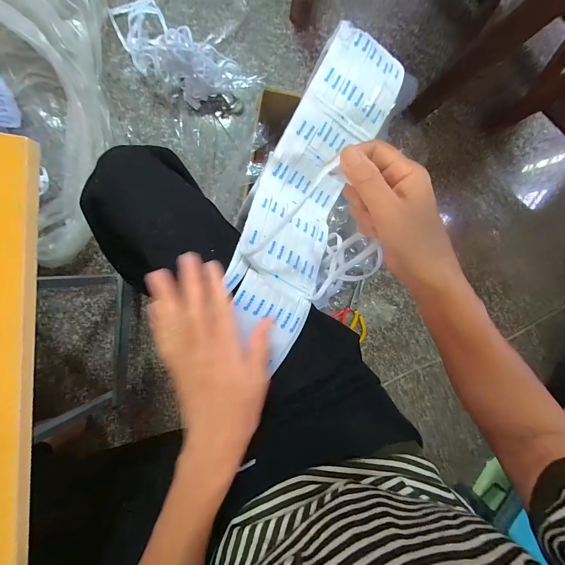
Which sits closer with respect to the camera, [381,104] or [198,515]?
[198,515]

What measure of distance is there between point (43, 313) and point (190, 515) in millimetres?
725

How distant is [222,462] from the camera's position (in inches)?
8.91

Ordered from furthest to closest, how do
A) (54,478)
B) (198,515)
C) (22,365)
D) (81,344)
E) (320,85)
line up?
1. (81,344)
2. (54,478)
3. (320,85)
4. (198,515)
5. (22,365)

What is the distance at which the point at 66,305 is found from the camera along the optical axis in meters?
0.698

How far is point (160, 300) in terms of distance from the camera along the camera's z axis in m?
0.224

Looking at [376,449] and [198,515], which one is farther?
[376,449]

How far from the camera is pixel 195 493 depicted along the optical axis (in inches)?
8.82

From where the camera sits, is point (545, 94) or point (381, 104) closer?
point (381, 104)

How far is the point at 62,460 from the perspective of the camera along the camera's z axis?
61.0 cm

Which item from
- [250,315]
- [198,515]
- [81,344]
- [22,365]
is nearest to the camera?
[22,365]

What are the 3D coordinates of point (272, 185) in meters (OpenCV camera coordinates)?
(-0.014, -0.133, 0.370)

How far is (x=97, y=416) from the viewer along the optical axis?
688 mm

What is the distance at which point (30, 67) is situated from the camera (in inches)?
23.30

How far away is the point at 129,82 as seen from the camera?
2.343ft

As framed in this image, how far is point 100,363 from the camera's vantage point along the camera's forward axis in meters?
0.715

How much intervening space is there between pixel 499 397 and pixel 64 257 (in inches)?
33.39

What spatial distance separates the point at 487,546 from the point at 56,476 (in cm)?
79.7

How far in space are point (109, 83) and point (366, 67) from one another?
2.215ft

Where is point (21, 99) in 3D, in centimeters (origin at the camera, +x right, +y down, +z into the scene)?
(-59.7, -41.8, 61.6)

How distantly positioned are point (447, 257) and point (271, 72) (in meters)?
0.731

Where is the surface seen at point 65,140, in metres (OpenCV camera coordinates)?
(-0.550, -0.360, 0.681)

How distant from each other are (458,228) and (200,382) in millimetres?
959
